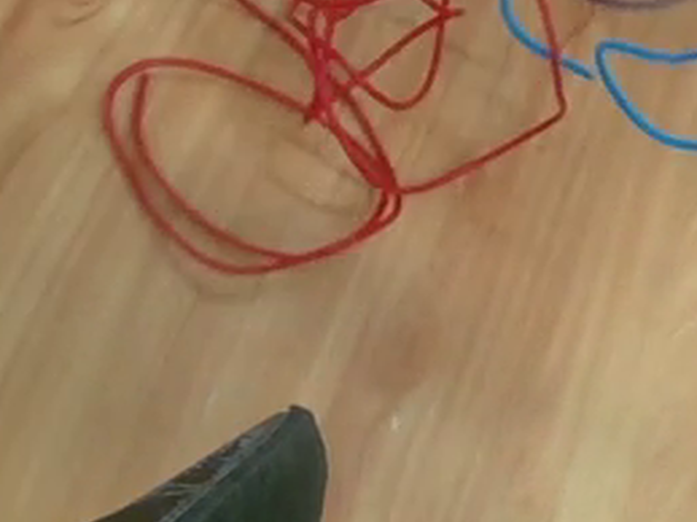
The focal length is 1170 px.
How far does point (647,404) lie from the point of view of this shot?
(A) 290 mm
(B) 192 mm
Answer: (A)
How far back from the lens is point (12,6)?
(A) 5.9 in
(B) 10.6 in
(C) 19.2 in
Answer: (B)
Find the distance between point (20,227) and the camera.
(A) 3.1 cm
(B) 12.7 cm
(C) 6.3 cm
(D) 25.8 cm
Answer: (D)
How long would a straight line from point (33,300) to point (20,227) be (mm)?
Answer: 15 mm
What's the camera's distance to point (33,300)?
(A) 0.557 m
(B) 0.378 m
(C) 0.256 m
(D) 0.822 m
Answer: (C)
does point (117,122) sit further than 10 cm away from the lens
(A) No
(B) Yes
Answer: (B)
